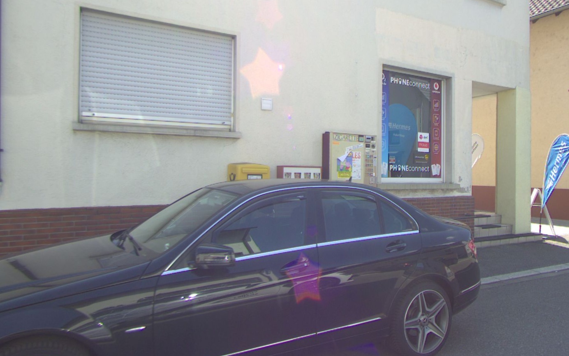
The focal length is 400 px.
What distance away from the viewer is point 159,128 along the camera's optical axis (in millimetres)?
5269

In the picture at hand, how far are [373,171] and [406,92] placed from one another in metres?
5.78

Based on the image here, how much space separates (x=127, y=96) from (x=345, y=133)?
319cm

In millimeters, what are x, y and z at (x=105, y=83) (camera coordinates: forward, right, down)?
(5107, -2228, -1133)

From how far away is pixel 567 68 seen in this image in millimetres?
12328

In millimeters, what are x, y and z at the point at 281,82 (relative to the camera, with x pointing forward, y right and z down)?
(6098, -48, -1385)

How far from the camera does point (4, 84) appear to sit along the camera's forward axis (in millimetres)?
4545

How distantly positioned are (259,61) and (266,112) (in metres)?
0.73

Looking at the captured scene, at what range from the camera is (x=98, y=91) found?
5.08 meters

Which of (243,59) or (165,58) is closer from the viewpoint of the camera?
(165,58)

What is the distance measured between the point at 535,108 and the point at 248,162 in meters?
11.9

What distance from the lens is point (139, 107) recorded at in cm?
532

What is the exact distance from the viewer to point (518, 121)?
353 inches

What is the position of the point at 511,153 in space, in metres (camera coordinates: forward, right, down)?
(8.85, 5.07, -0.52)

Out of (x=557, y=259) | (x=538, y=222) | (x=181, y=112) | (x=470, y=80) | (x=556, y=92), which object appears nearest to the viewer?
(x=181, y=112)

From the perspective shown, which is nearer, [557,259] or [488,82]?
[557,259]

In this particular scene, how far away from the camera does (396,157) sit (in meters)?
7.93

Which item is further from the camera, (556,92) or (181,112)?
(556,92)

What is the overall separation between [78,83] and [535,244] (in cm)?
845

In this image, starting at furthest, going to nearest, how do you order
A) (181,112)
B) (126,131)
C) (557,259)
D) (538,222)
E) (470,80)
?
(538,222) > (470,80) > (557,259) > (181,112) > (126,131)

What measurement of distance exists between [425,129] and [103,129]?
20.9ft

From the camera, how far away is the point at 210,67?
18.7 ft

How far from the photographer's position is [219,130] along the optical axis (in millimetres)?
5648
